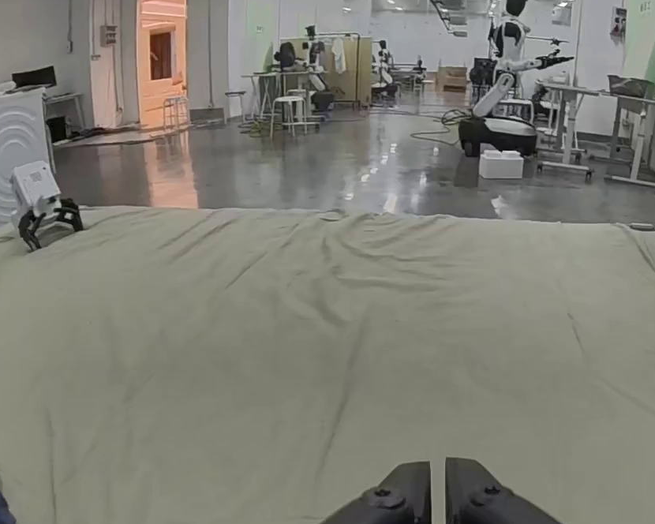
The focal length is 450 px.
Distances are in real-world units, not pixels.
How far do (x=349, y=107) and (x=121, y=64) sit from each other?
3995 millimetres

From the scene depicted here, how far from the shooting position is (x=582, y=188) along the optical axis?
2.850 metres

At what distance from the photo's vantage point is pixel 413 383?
0.430 m

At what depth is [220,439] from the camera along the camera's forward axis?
1.244ft

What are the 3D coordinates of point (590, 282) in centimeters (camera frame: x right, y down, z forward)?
(38.9, 3.0, 58.6)

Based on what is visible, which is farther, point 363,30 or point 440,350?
point 363,30

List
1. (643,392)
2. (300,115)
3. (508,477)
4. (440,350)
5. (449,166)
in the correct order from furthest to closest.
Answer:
(300,115) → (449,166) → (440,350) → (643,392) → (508,477)

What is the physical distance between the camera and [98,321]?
1.903 ft

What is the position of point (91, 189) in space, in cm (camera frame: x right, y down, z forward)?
(-219.8, -64.2, 381.1)

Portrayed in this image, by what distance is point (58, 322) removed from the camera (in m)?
0.582

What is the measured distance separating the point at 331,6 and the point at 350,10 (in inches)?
12.10

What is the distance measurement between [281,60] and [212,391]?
600.9cm

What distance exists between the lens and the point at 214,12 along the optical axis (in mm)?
6145

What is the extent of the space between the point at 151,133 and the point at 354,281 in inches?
253.04

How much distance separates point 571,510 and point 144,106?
7778 mm

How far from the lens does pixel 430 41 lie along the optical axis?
6.115m

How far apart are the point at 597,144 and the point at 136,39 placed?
7.056 metres

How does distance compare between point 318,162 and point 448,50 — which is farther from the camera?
point 448,50

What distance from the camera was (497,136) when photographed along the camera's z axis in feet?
11.411

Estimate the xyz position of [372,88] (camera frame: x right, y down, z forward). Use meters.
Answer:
(0.596, -2.618, 6.475)

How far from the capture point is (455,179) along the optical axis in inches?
124.70

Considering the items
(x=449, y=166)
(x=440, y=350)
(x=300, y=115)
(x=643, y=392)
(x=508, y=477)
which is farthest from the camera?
(x=300, y=115)

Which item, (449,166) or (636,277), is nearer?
(636,277)
